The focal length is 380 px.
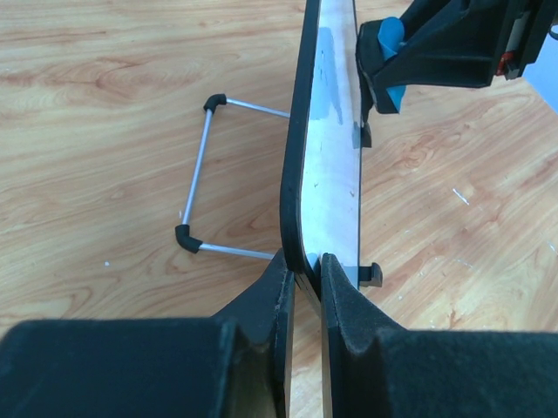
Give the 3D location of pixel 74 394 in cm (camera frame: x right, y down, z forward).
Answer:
(-1.7, 1.5, 3.2)

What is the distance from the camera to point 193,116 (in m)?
0.355

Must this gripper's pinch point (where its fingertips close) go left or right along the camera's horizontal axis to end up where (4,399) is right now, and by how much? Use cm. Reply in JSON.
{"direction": "left", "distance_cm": 3.4}

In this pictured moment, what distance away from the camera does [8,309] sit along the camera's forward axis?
0.784 ft

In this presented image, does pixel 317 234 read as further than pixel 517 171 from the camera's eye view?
No

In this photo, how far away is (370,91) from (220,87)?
0.542ft

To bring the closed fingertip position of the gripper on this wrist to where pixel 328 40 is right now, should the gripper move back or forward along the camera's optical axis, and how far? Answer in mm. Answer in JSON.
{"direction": "forward", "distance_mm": 25}

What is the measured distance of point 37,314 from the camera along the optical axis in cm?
24.2

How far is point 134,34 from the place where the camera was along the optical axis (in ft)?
1.239

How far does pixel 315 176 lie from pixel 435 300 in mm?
272

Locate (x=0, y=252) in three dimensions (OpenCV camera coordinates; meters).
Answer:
(-0.177, 0.028, 0.252)

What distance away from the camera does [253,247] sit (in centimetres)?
31.1

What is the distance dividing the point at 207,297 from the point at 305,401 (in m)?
0.104

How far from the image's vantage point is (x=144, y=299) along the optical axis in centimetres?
26.7

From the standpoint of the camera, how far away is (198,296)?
27.9cm

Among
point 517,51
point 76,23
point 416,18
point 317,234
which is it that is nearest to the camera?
point 317,234

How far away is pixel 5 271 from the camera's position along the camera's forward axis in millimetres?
248

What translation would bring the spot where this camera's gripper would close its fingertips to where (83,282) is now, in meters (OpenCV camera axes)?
(-0.141, 0.029, 0.111)

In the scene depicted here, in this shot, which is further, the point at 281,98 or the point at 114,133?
the point at 281,98

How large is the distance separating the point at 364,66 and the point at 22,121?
0.848 ft

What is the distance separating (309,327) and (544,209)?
394 millimetres

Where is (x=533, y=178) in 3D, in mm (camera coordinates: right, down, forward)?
(362, -44, 504)

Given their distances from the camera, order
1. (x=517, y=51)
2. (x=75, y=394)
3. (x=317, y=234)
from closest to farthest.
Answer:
(x=75, y=394), (x=317, y=234), (x=517, y=51)

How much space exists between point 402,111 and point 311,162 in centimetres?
38.7

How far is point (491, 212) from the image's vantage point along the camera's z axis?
43.8 centimetres

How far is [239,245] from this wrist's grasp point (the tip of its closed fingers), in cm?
16.6
